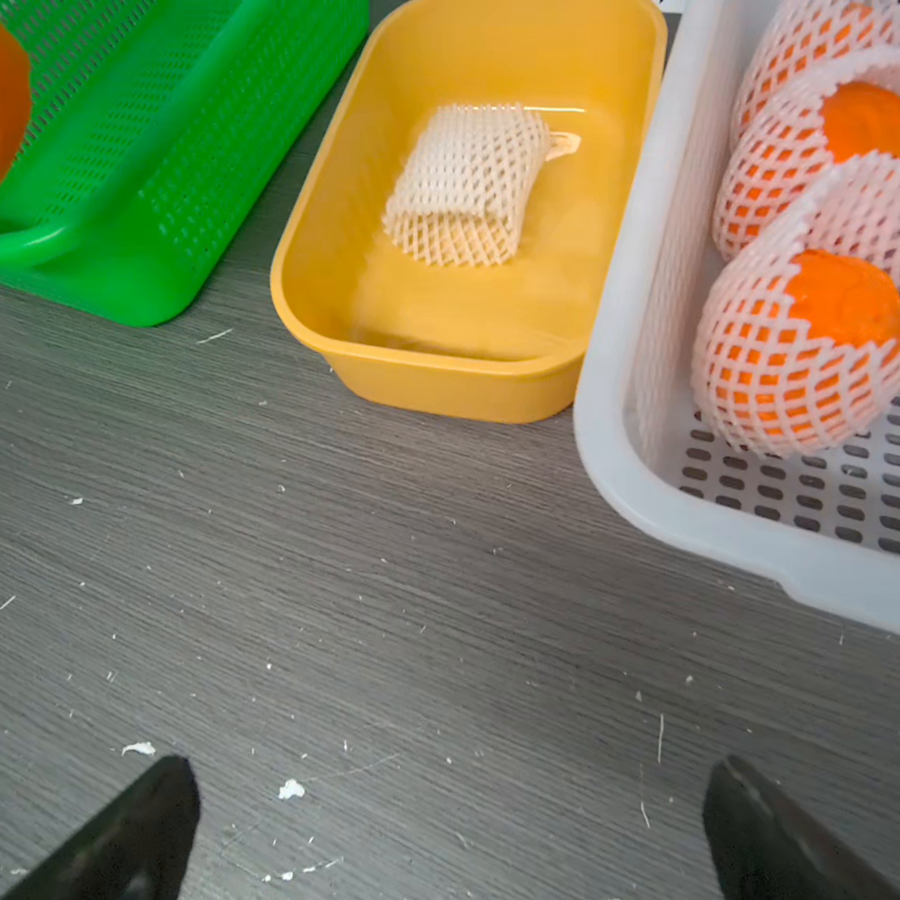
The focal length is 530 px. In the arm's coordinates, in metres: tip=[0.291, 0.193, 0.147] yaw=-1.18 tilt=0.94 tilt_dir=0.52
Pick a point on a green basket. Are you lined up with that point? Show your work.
Green basket: pixel (178, 90)
Where the gripper would land if it went straight down: (519, 770)
Gap right in the picture ≈ -0.140 m
Gap up in the picture ≈ 0.270 m
Picture right, in the arm's axes = (cos(yaw), sin(yaw)) = (cos(-1.18), sin(-1.18)) = (0.381, -0.925)
Picture up, in the arm's axes = (-sin(yaw), cos(yaw)) = (0.925, 0.381)
Move = gap right × picture right + gap up × picture up = -0.140 × (0.381, -0.925) + 0.270 × (0.925, 0.381) = (0.196, 0.232) m
Target = tip + move = (0.291, 0.193) + (0.196, 0.232) = (0.487, 0.425) m
Length of the move = √(0.196² + 0.232²) = 0.304 m
Lined up (within 0.02 m)? 0.304 ≥ 0.02, so no
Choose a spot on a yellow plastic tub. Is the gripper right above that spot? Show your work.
Yellow plastic tub: pixel (473, 333)
Where the gripper would land if it went straight down: (519, 770)
Gap right in the picture ≈ -0.014 m
Gap up in the picture ≈ 0.198 m
Picture right, in the arm's axes = (cos(yaw), sin(yaw)) = (cos(-1.18), sin(-1.18)) = (0.381, -0.925)
Picture up, in the arm's axes = (-sin(yaw), cos(yaw)) = (0.925, 0.381)
Move = gap right × picture right + gap up × picture up = -0.014 × (0.381, -0.925) + 0.198 × (0.925, 0.381) = (0.178, 0.088) m
Target = tip + move = (0.291, 0.193) + (0.178, 0.088) = (0.469, 0.281) m
Length of the move = √(0.178² + 0.088²) = 0.199 m
Lined up (within 0.02 m)? 0.199 ≥ 0.02, so no
